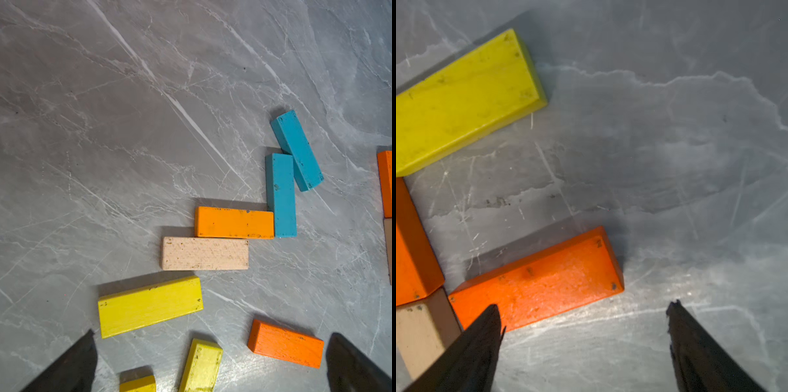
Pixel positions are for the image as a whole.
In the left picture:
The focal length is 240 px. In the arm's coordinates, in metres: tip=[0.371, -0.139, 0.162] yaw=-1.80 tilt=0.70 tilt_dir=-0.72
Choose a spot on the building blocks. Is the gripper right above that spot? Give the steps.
Building blocks: at (234, 222)
Going straight down, the gripper lands at: (161, 291)
Gap right in the picture ≈ 0.072 m
Gap up in the picture ≈ 0.059 m
Picture right, in the arm's axes = (cos(yaw), sin(yaw)) = (cos(-1.80), sin(-1.80)) = (-0.227, -0.974)
Picture up, in the arm's axes = (-sin(yaw), cos(yaw)) = (0.974, -0.227)
Move = gap right × picture right + gap up × picture up = 0.072 × (-0.227, -0.974) + 0.059 × (0.974, -0.227) = (0.041, -0.084) m
Goal = tip + move = (0.371, -0.139) + (0.041, -0.084) = (0.412, -0.223) m
Length of the move = √(0.041² + (-0.084)²) = 0.093 m
Lined up (within 0.02 m)? 0.093 ≥ 0.02, so no
